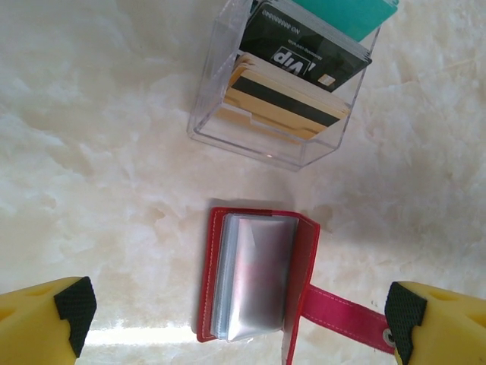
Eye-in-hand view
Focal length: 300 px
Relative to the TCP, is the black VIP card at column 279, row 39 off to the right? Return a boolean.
true
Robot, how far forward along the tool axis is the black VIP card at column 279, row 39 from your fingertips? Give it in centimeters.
approximately 14.2 cm
